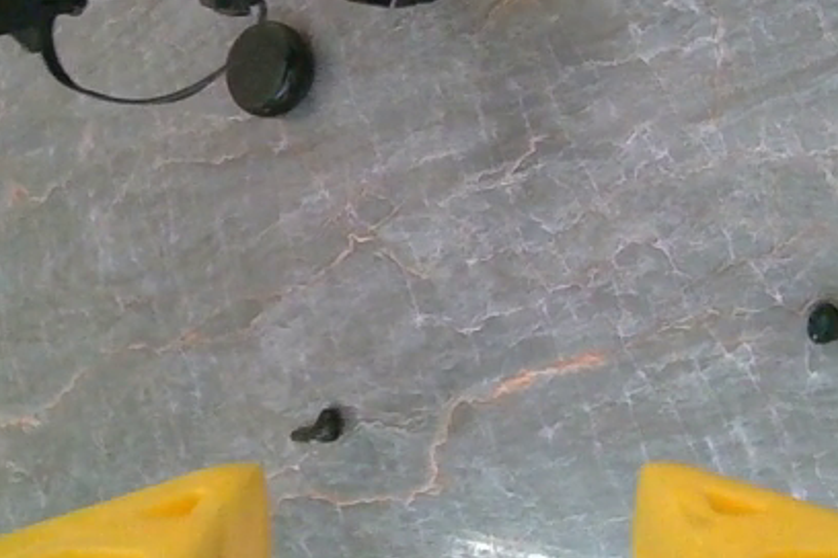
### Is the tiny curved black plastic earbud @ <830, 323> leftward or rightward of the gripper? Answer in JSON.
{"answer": "right"}

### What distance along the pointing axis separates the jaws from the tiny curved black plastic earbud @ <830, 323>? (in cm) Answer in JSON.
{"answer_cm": 17.3}

